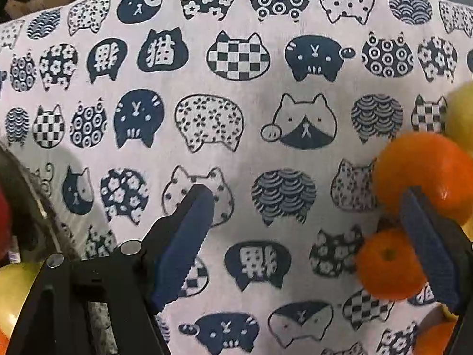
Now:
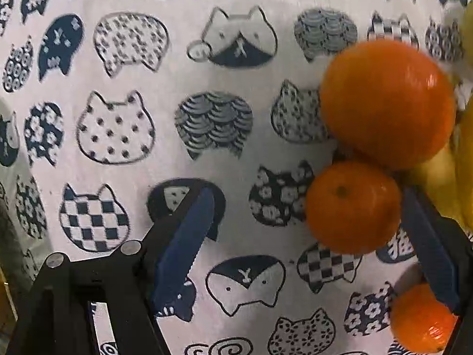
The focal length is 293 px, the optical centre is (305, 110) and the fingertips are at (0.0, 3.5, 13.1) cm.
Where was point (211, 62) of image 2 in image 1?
[281, 143]
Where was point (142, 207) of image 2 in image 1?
[220, 263]
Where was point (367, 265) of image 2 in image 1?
[399, 307]
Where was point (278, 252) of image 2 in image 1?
[329, 297]
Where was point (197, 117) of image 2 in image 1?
[270, 190]
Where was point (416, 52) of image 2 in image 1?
[450, 142]
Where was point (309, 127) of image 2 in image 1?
[361, 198]
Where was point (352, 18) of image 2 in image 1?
[399, 102]
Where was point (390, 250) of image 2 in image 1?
[418, 296]
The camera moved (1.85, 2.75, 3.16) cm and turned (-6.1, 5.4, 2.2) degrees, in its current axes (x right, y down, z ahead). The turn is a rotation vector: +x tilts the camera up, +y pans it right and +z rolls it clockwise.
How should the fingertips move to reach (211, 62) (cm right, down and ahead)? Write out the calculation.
Same point in image 1: (281, 143)
Lens distortion: small
Corrected for the turn = (281, 143) rotated by (6.1, -5.4, -2.2) degrees = (254, 113)
Shift in y = 113 - 62 = 51 px
Pixels from centre = 113 - 110 = 3 px
Depth = (focal length * move down - pixels from centre * move ahead) / shift = (293 * 2.75 - 3 * 3.16) / 51 = (805.75 - 9.48) / 51 = 796.27 / 51 = 15.6 cm
Right of the camera ≈ -5.2 cm
Down from the camera ≈ -2.7 cm
From the fingertips = (right, down, depth) - fingertips = (-5.2, -2.7, 15.6) - (0.0, 3.5, 13.1) = (-5.2, -6.2, 2.5) cm
Would closing now pinch that exact spot? no
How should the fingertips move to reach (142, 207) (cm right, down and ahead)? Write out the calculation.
Same point in image 1: (220, 263)
Lens distortion: too large to triangulate
Depth by eye ≈ 12.0 cm
Right of the camera ≈ -7.9 cm
Down from the camera ≈ 4.7 cm
From the fingertips = (right, down, depth) - fingertips = (-7.9, 4.7, 12.0) - (0.0, 3.5, 13.1) = (-7.9, 1.2, -1.1) cm
Would closing now pinch that exact spot? no
